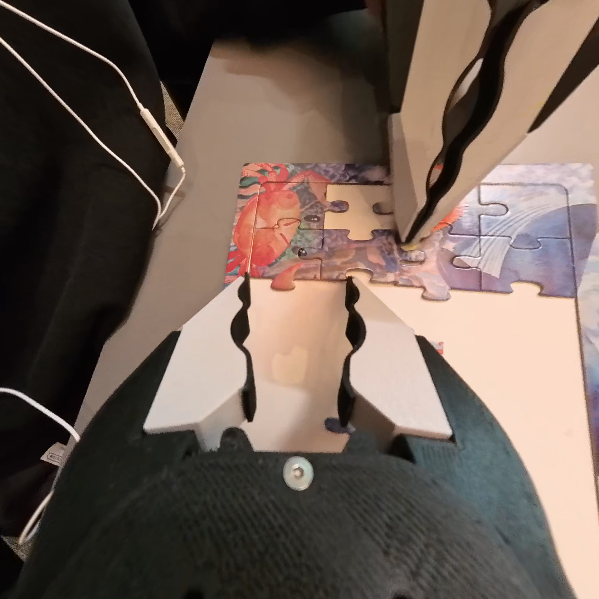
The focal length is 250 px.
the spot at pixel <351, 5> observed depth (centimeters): 18.8
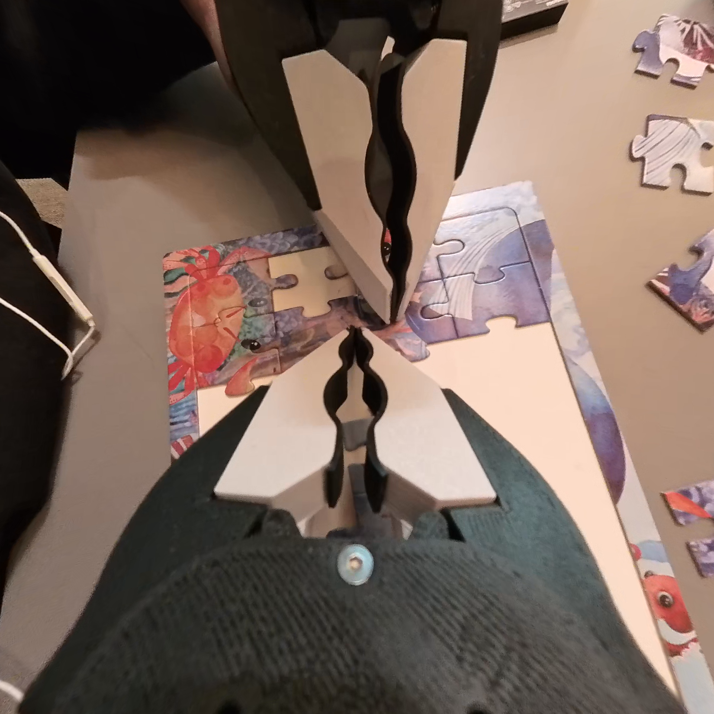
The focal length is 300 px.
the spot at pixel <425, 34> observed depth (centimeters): 9.8
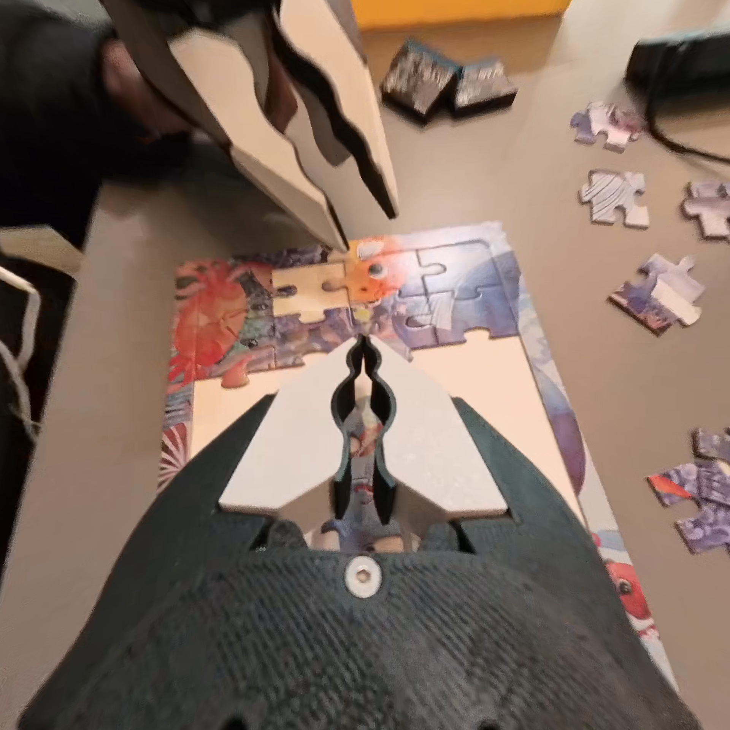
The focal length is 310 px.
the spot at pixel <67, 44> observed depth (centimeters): 18.9
